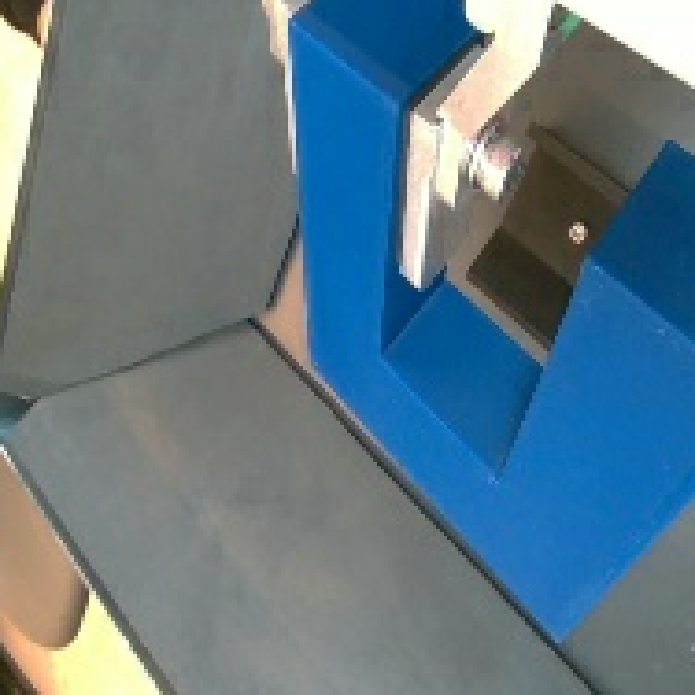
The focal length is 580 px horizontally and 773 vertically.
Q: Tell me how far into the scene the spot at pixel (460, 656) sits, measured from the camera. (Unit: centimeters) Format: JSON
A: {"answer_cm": 43}
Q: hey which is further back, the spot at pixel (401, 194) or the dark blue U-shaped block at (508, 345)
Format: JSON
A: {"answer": "dark blue U-shaped block at (508, 345)"}
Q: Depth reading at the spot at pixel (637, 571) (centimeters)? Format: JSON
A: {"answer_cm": 40}
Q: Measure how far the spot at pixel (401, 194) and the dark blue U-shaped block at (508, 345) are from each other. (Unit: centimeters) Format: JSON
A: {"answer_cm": 6}
